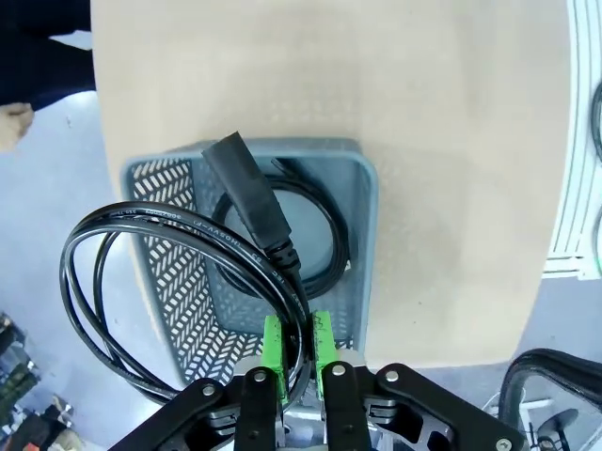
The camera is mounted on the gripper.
Which is the more faraway one, the point at x=161, y=283 or the point at x=242, y=249?
the point at x=161, y=283
I wonder if the point at x=201, y=56 is further away from the camera than the point at x=84, y=432.
no
dist the point at x=414, y=22 to the point at x=161, y=283?
38.4 cm
